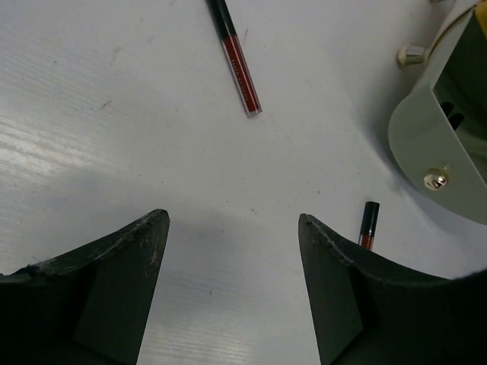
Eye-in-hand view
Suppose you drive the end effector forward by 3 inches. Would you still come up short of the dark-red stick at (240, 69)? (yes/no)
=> Yes.
